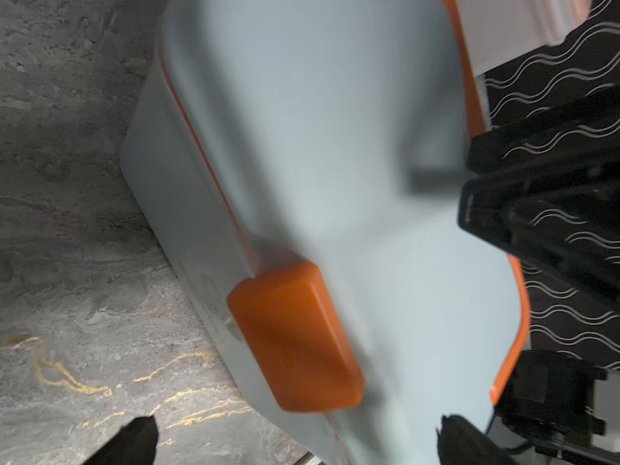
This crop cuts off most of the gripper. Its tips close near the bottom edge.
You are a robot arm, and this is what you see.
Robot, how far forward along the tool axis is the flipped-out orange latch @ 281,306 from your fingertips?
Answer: 0.8 in
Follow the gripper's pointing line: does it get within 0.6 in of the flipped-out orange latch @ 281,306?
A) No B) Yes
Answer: A
